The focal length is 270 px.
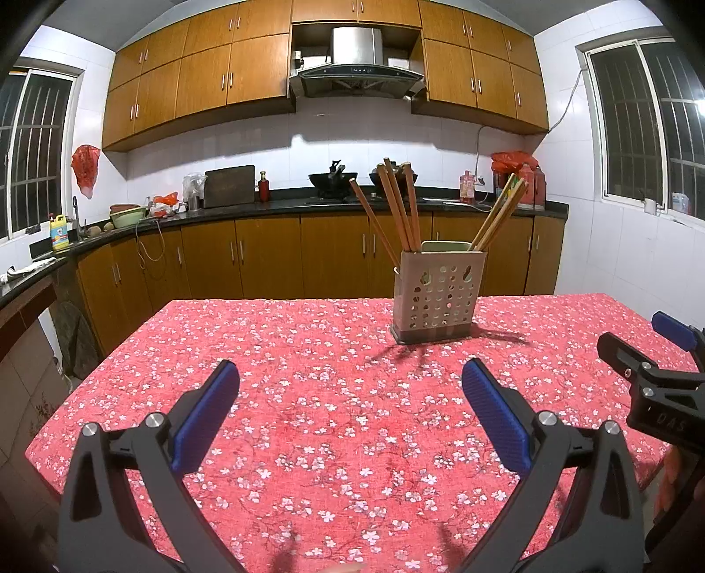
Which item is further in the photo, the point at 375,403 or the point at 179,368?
the point at 179,368

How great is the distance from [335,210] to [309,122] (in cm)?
89.2

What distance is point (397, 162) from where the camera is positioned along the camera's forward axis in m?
1.895

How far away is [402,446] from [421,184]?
6.706 ft

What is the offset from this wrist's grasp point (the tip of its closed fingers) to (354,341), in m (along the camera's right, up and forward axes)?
(0.004, -0.048, 0.281)

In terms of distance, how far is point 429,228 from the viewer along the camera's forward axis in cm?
151.6

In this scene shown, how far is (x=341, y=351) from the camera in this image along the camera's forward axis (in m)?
0.386

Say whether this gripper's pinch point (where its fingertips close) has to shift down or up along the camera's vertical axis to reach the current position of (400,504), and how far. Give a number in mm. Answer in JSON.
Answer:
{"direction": "down", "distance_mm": 141}

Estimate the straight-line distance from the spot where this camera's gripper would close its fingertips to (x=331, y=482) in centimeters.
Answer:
14.5

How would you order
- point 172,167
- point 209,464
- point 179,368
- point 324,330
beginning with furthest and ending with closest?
point 172,167
point 324,330
point 179,368
point 209,464

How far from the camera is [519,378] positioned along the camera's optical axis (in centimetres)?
30.0

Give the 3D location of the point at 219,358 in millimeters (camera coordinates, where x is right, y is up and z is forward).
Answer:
(-194, -104, 355)

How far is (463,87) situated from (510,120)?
49.2 cm

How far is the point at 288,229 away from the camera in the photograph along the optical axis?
57.07 inches

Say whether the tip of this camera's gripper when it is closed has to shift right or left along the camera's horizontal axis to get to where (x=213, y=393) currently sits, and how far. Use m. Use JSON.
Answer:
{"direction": "left", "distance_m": 0.051}

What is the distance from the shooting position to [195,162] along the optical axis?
5.727 feet

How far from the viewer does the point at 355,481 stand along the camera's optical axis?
0.624 ft

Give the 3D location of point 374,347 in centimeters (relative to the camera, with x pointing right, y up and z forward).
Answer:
(3.3, -8.9, 39.3)

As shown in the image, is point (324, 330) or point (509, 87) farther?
point (509, 87)

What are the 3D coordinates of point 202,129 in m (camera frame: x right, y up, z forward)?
(-1.192, 1.268, 1.659)

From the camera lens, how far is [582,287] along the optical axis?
4.722ft

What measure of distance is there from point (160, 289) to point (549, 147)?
313.8cm

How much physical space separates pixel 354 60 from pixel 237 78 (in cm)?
77.9

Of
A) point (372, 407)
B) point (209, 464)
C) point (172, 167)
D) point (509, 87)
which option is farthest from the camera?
point (172, 167)

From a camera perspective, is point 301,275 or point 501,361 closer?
point 501,361

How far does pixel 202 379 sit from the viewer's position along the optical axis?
0.307 m

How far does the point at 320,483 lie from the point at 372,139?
2.085m
